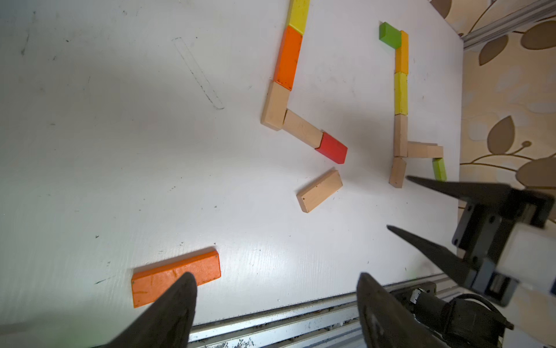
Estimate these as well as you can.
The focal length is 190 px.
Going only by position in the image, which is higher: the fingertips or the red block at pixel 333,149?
the red block at pixel 333,149
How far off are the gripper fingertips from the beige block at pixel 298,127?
23.6 cm
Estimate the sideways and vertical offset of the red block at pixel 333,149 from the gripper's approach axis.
9.6 cm right, 2.6 cm down
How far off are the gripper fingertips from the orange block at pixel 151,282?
17.9 cm
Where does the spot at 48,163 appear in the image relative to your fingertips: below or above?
above
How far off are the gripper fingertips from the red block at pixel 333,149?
26.7 cm
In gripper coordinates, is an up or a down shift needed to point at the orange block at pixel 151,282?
down
